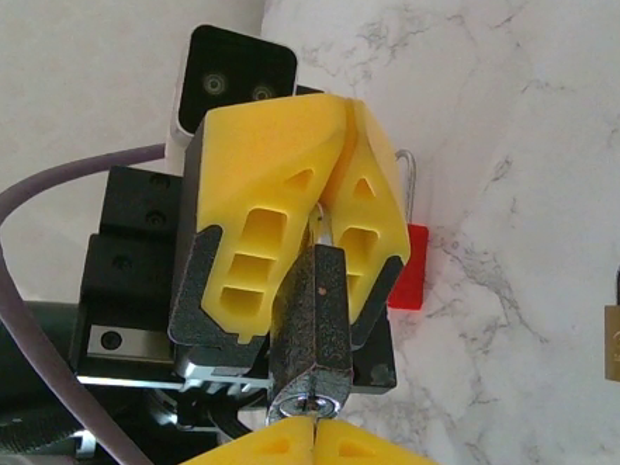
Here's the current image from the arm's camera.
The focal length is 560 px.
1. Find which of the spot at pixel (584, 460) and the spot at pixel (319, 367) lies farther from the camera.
The farther one is the spot at pixel (584, 460).
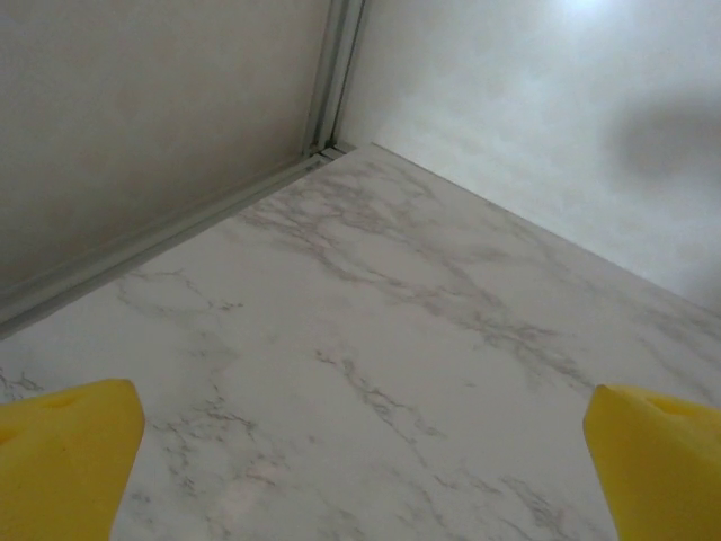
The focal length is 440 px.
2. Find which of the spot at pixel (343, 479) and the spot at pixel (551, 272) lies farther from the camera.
The farther one is the spot at pixel (551, 272).
